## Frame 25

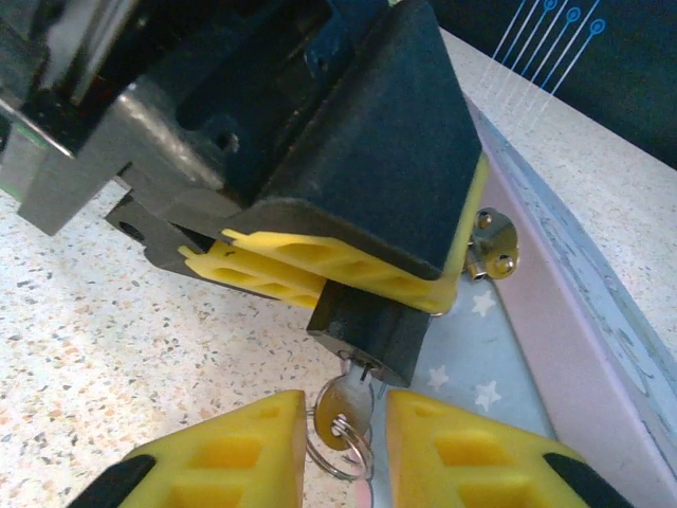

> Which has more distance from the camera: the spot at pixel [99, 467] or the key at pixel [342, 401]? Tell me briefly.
The spot at pixel [99, 467] is farther.
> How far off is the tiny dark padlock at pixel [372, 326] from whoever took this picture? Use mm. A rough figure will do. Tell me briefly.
I'd estimate 95 mm.
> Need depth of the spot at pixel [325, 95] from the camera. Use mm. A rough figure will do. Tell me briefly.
It's roughly 68 mm from the lens.
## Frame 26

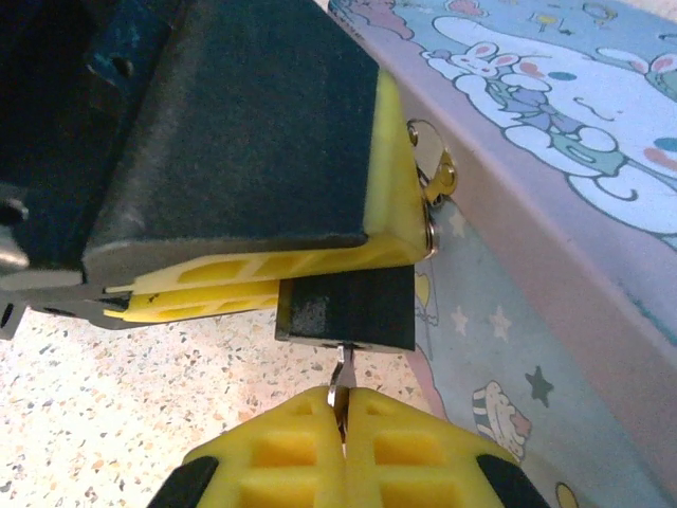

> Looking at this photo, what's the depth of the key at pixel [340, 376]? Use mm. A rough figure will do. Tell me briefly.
It's 88 mm away.
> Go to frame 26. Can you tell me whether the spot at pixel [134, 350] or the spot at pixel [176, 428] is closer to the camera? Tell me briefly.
The spot at pixel [176, 428], by the look of it.
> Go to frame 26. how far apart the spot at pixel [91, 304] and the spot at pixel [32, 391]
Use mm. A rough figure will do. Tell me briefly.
About 145 mm.
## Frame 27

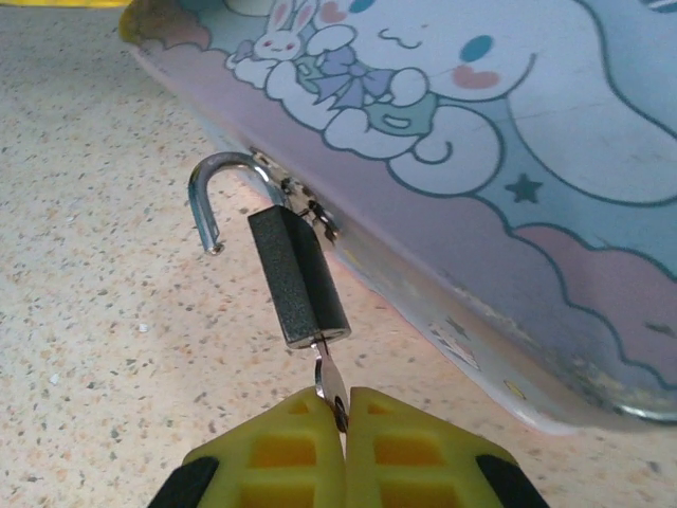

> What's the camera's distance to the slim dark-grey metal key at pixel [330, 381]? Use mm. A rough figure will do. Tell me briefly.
Close to 86 mm.
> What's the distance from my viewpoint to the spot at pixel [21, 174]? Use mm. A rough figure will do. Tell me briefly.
It's 231 mm away.
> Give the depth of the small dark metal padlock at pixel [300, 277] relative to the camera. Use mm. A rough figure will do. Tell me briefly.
That's 84 mm.
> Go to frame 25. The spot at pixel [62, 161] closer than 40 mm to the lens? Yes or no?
no
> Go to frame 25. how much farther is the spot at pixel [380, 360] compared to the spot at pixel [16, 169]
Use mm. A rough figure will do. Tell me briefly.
That's about 24 mm.
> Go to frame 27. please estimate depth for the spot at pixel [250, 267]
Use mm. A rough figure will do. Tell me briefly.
It's roughly 165 mm from the lens.
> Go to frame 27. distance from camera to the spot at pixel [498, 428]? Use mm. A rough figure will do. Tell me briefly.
119 mm.
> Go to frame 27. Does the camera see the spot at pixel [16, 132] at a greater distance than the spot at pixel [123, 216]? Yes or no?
yes
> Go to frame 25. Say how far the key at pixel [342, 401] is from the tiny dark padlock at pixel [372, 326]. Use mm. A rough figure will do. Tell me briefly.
Just about 19 mm.
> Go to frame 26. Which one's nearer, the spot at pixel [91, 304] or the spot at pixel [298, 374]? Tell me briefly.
The spot at pixel [91, 304] is the nearer one.
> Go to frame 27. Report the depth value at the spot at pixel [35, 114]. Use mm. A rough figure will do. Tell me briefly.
254 mm, roughly.
